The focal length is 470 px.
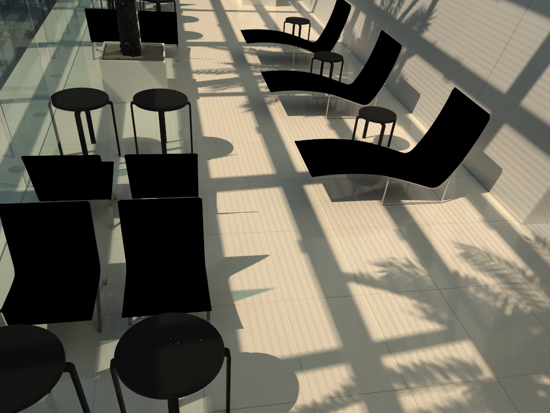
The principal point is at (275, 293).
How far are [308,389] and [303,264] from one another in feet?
5.20

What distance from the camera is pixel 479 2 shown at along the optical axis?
6.93 metres

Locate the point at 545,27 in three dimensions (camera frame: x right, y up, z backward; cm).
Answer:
(333, 328, -577)

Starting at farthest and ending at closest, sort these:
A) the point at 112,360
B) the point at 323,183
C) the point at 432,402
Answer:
the point at 323,183 → the point at 432,402 → the point at 112,360

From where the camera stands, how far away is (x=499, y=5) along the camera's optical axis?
6.53 meters

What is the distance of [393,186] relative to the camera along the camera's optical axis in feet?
20.7

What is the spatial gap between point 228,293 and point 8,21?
10.9ft

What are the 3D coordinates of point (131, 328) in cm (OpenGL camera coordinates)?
(-94, -23, -307)

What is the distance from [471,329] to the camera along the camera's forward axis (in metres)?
4.41

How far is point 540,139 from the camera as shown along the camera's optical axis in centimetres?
569

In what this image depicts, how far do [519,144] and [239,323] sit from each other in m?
4.44

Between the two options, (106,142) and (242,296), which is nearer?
(242,296)

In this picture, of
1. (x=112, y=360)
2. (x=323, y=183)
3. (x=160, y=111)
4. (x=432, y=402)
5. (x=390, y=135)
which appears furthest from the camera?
(x=390, y=135)

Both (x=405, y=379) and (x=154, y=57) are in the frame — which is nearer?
(x=405, y=379)

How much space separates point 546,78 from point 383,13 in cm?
509

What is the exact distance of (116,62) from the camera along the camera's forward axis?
7249mm

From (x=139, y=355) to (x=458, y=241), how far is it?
13.3 ft

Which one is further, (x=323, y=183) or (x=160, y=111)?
(x=323, y=183)

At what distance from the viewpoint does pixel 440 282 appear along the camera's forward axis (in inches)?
192

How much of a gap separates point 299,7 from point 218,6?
2405mm

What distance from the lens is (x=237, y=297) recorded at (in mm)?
4482

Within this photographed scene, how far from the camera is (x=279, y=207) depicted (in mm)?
5709

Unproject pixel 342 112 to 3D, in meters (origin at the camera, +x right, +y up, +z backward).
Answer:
(1.16, 3.12, -8.09)
